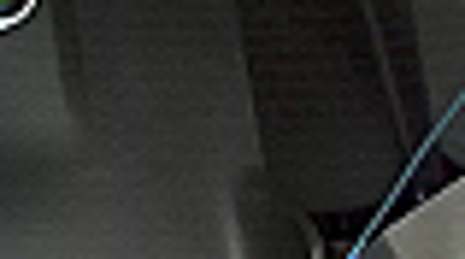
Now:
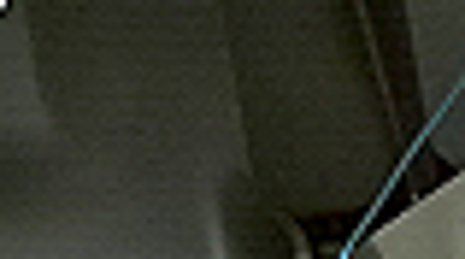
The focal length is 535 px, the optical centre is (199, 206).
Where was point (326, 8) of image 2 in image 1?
[335, 12]
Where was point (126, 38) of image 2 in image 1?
[146, 40]
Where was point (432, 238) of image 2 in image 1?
[443, 233]
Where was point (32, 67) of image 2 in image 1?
[56, 69]
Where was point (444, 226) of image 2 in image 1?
[455, 222]
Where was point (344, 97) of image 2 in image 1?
[352, 98]
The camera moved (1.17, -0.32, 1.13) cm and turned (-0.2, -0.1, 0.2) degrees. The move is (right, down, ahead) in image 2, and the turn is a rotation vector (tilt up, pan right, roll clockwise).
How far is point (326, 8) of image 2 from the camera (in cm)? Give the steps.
In image 1: (335, 12)
Lens distortion: small
With the camera's turn undone = (335, 12) rotated by (0.2, 0.1, -0.2) degrees = (335, 9)
Disparity in x = 335 - 326 = 9 px, too small to triangulate
Depth ≈ 47.7 cm
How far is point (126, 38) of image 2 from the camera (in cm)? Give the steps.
In image 1: (146, 40)
Lens distortion: small
With the camera's turn undone = (146, 40) rotated by (0.2, 0.1, -0.2) degrees = (146, 38)
Disparity in x = 146 - 126 = 20 px
Pixels from centre = 146 - 199 = -53 px
Depth = (focal length × move right - pixels from centre × move ahead) / disparity = (535 × 1.17 - (-53) × 1.13) / 20 = (625.95 - (-59.89)) / 20 = 685.84 / 20 = 34.3 cm
